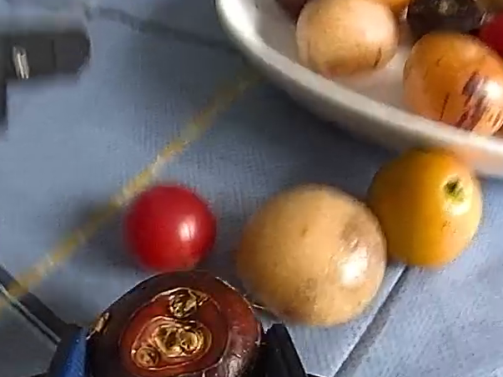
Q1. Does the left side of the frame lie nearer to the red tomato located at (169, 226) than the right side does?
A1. Yes.

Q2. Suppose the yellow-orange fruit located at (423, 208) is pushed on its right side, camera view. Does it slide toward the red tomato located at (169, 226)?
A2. Yes.

